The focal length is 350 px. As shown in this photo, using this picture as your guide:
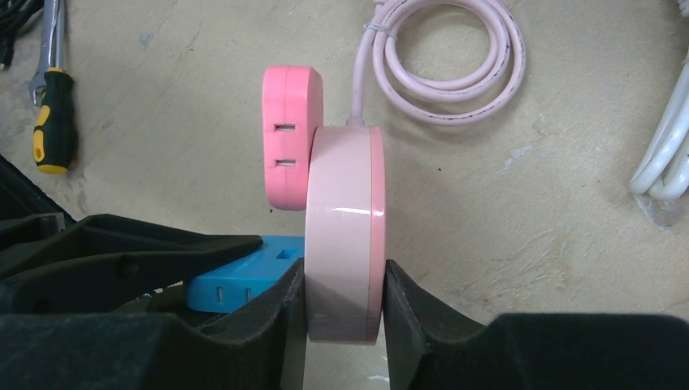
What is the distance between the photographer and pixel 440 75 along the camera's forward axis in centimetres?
24.3

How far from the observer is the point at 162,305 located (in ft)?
0.53

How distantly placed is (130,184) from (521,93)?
1.062ft

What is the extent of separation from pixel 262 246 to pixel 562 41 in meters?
0.22

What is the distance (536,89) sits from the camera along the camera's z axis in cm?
22.5

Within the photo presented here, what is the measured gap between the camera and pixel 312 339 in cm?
13.4

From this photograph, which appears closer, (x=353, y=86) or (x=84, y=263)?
(x=84, y=263)

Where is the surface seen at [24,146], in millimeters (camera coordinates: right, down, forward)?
(-334, -55, 357)

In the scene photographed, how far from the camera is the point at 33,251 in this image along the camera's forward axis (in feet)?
0.35

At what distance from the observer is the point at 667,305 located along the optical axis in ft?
0.64

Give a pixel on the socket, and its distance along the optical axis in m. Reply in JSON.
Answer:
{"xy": [340, 188], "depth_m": 0.124}

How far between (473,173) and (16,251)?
22.3 centimetres

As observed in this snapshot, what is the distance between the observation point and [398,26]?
0.25m

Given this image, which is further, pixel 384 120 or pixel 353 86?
pixel 384 120

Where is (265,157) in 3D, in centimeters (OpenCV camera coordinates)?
(-3.1, -1.5, 12.8)

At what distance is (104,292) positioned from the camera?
0.361 ft

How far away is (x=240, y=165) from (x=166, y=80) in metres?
0.11

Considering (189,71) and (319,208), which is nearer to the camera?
(319,208)
